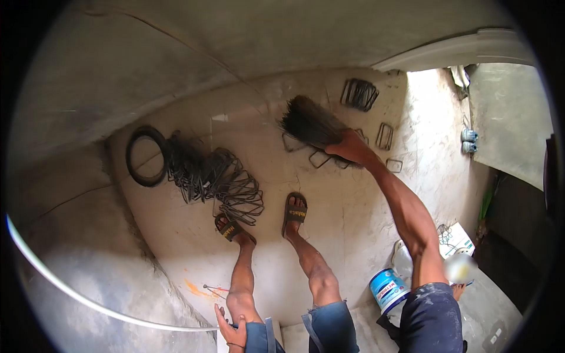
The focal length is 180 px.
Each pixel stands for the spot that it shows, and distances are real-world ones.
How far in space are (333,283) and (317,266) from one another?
101mm

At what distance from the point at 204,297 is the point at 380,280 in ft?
4.751

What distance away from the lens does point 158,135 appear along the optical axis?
2.441 ft

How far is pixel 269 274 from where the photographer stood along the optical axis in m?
1.053

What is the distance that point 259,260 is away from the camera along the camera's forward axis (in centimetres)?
103.3

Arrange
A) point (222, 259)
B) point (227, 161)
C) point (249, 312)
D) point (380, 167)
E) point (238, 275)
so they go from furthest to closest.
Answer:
point (222, 259), point (227, 161), point (238, 275), point (249, 312), point (380, 167)

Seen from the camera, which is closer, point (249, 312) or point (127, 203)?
point (249, 312)

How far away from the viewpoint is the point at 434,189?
3.482ft

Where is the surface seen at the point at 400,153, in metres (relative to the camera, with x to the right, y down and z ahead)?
(0.730, -0.164, 0.937)

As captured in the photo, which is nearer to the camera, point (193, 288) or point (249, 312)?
point (249, 312)

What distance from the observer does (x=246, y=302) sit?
49.4cm

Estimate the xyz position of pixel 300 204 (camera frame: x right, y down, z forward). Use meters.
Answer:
(0.092, 0.125, 0.912)

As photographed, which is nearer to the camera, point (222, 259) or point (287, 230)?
point (287, 230)

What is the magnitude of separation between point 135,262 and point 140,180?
0.491 m

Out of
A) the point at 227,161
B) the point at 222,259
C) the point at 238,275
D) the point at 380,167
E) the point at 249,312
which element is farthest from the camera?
the point at 222,259

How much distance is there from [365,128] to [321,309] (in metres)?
0.850

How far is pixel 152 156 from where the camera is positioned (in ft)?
2.466

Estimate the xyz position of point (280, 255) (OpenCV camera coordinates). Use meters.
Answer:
(-0.011, 0.438, 0.997)

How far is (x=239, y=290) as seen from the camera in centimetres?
53.3

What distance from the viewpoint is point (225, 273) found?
104.8 cm

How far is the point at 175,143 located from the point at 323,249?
1.020m

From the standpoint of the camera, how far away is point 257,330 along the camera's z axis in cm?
42.3

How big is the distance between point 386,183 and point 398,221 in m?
0.085
